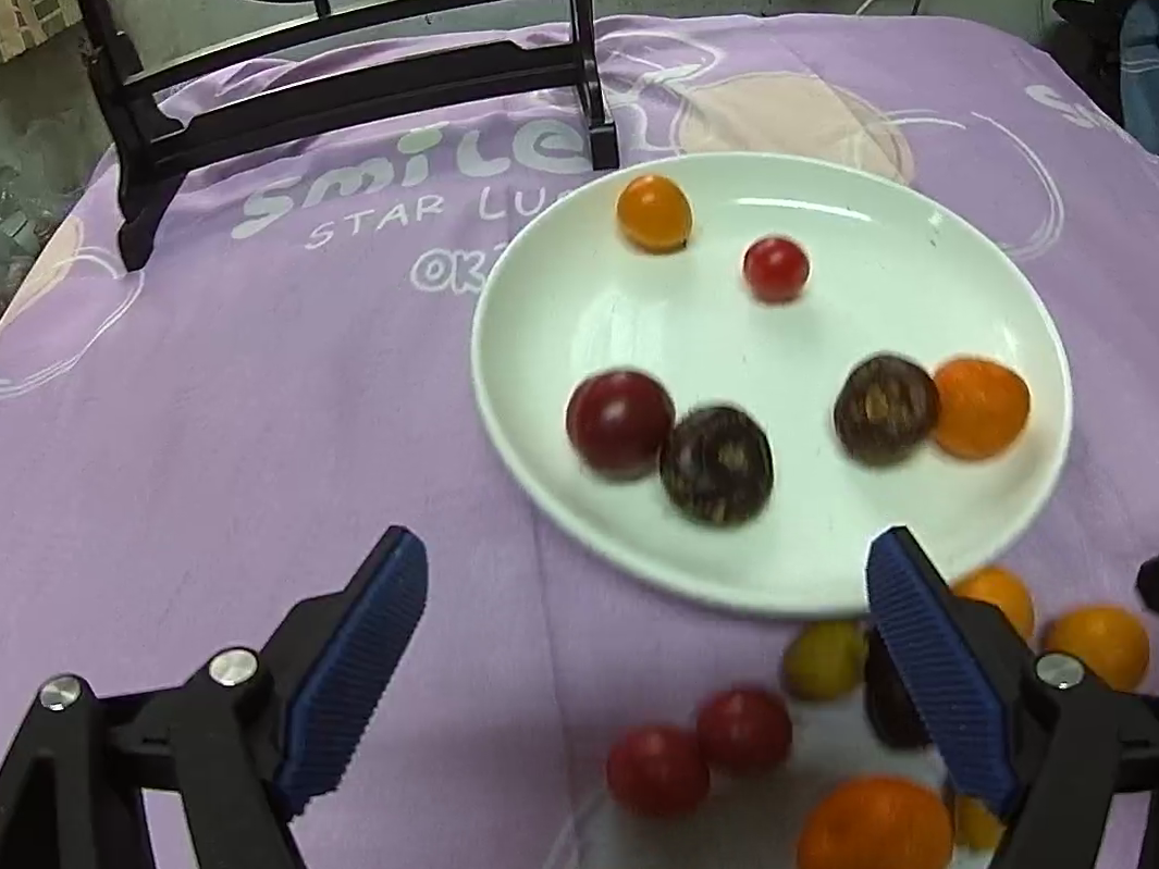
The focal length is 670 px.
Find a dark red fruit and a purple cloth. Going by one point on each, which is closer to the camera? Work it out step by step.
Dark red fruit: pixel (617, 417), depth ≈ 22.8 cm
Purple cloth: pixel (175, 451), depth ≈ 25.8 cm
Comparison: 22.8 < 25.8
Closer to the camera: dark red fruit
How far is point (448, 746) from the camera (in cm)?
18.4
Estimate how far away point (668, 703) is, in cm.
19.6
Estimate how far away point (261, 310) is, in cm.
31.9
